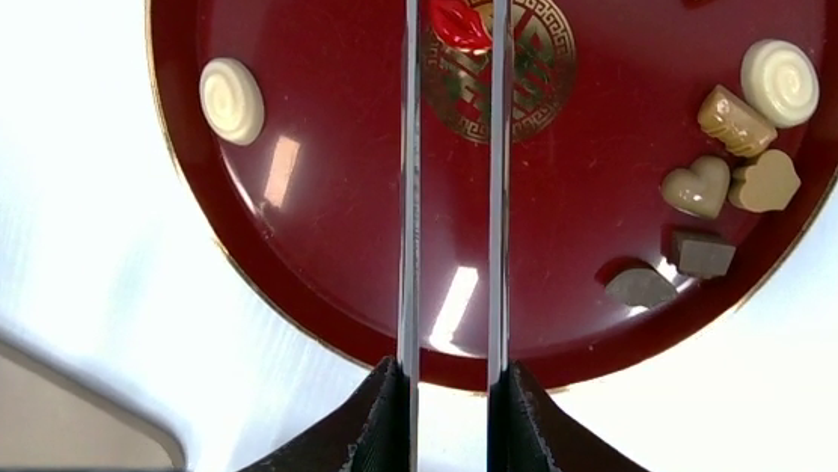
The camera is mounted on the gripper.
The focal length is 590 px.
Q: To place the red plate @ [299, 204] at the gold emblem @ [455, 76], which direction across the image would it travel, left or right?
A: right
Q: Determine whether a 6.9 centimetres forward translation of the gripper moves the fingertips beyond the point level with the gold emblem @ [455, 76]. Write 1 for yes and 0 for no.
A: 0
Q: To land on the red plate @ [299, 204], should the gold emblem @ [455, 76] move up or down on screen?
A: down
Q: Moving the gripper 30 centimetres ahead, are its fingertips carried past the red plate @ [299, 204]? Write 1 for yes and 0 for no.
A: 1
